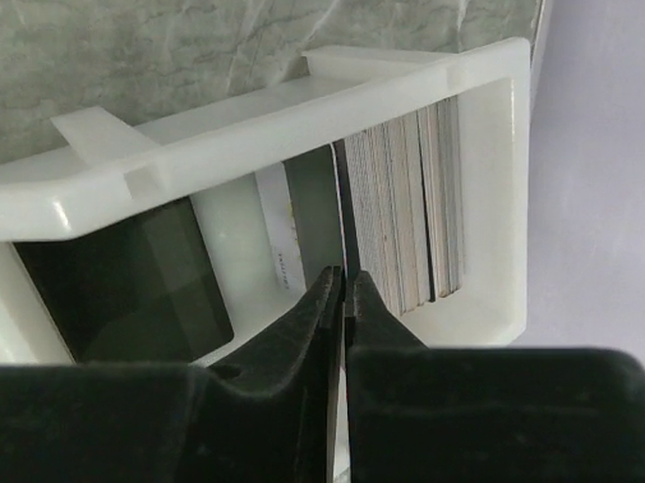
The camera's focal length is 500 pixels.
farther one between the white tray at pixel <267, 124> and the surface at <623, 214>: surface at <623, 214>
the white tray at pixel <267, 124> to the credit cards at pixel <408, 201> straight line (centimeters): 7
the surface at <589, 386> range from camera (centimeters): 3
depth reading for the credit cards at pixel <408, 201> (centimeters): 18
